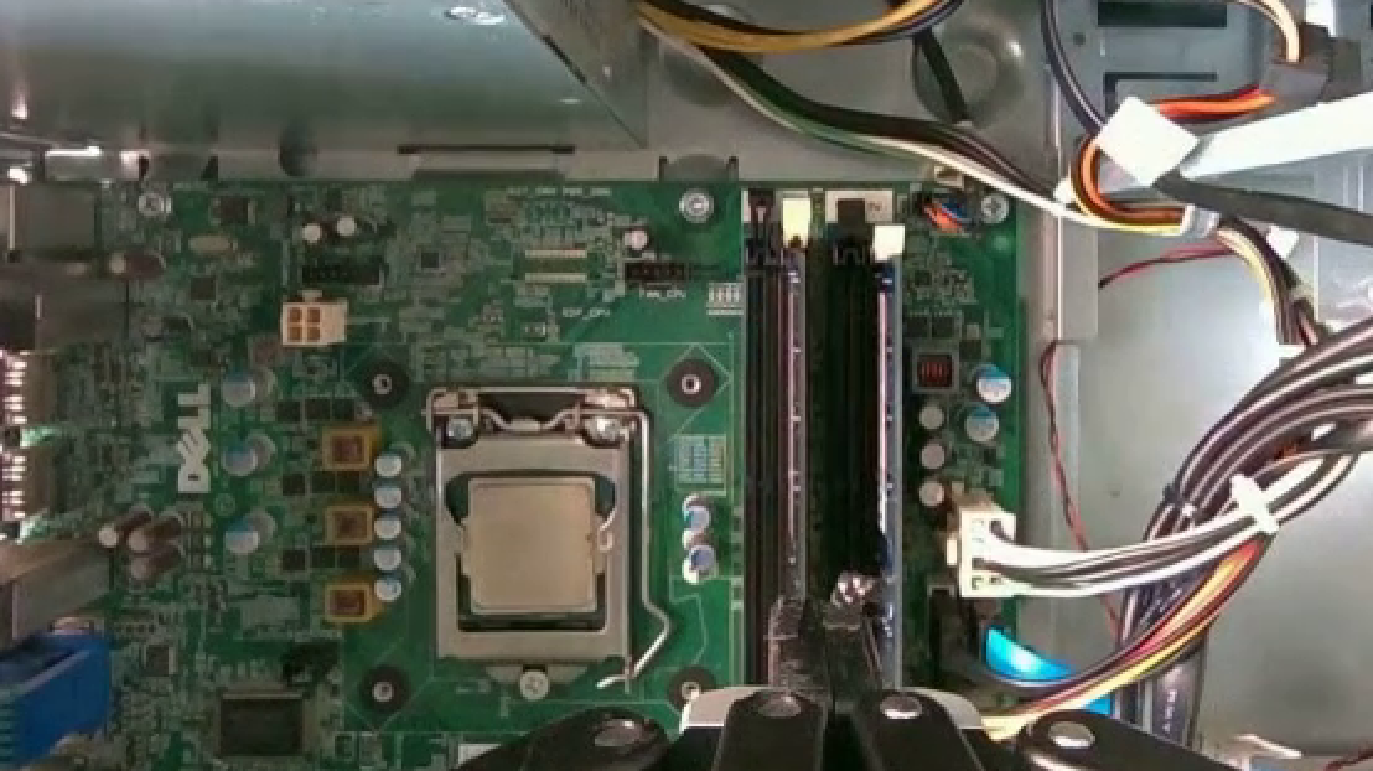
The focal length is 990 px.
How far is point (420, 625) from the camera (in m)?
0.24
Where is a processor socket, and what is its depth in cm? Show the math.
Pixel: (531, 529)
Edge pixels: (537, 390), (537, 665)
Apparent size = 665 − 390 = 275 px
Physical size ≈ 6.6 cm
Depth = focal length × physical size ÷ apparent size = 990 × 6.6 ÷ 275 = 23.8 cm
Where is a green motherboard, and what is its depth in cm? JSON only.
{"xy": [293, 392], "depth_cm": 23.9}
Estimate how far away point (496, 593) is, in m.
0.23
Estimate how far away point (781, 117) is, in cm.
23.4
